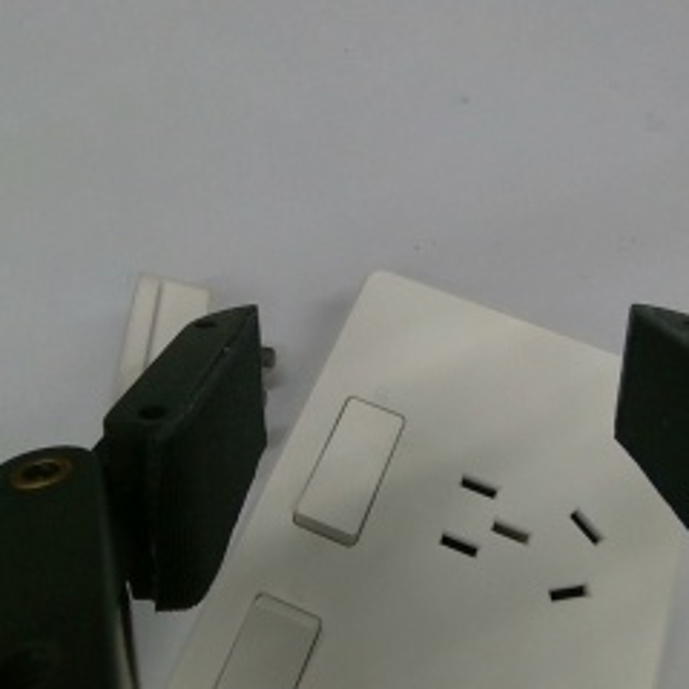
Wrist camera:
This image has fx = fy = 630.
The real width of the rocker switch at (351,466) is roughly 1.3 cm.
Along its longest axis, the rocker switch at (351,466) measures 2.9 cm.
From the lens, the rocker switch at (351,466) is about 13.2 cm away.
